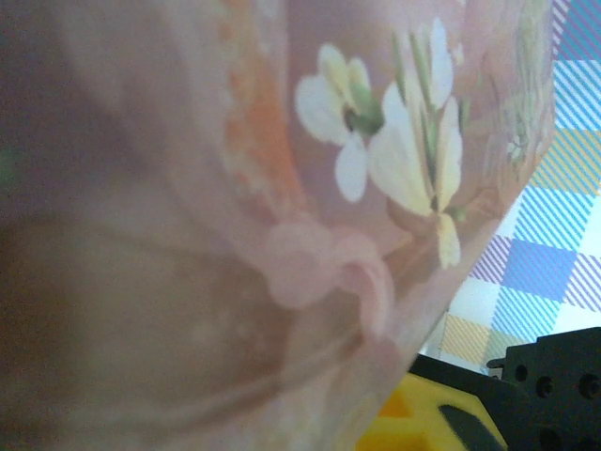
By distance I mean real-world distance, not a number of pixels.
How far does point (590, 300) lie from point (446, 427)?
659 mm

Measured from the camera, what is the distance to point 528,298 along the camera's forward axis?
0.606 meters

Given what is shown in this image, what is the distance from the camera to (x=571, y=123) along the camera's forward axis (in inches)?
20.04

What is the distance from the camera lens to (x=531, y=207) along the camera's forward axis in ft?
1.858

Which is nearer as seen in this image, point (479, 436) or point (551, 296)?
point (479, 436)

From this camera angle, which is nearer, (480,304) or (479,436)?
(479,436)

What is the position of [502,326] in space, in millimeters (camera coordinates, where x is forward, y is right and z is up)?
(644, 366, -176)

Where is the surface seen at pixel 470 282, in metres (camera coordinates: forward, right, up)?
(0.657, 0.313, -0.100)

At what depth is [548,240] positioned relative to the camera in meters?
0.564

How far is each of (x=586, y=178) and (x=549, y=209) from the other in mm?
63

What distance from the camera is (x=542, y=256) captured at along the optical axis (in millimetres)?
576

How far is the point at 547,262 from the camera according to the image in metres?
0.574

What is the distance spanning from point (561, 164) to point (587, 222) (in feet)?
0.300

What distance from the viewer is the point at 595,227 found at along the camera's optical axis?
1.724ft

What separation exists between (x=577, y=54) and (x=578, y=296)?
34.9 centimetres

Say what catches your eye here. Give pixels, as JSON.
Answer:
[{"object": "black perforated bracket", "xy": [554, 385]}]

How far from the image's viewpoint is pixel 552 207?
1.804ft
